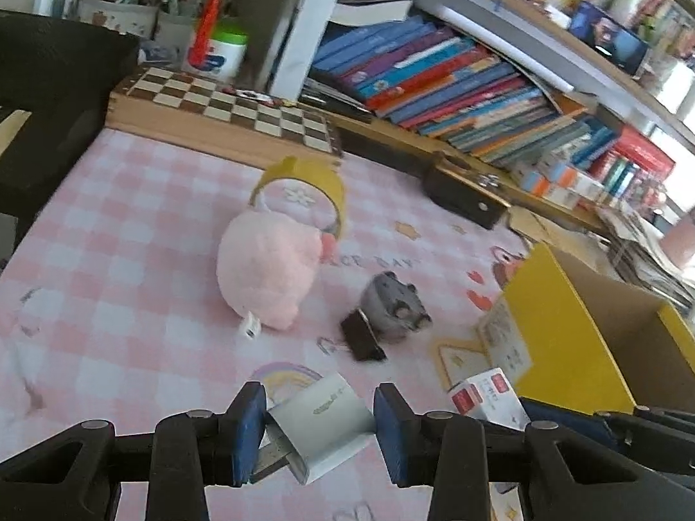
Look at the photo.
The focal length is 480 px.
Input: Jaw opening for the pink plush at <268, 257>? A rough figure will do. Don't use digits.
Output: seven centimetres
